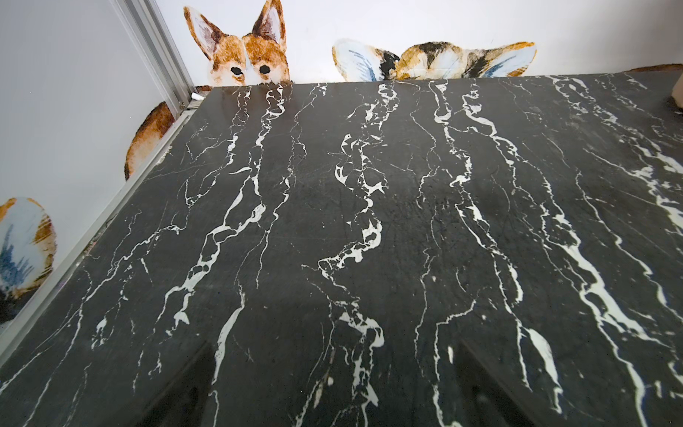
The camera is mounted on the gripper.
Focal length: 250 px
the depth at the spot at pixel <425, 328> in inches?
6.3 inches.
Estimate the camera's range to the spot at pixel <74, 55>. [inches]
10.8 inches.
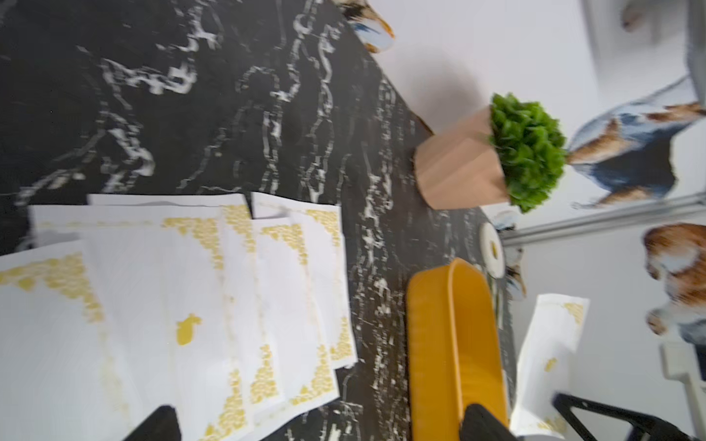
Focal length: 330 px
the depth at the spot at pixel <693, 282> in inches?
28.1 inches.
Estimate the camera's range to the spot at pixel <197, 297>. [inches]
7.7 inches.
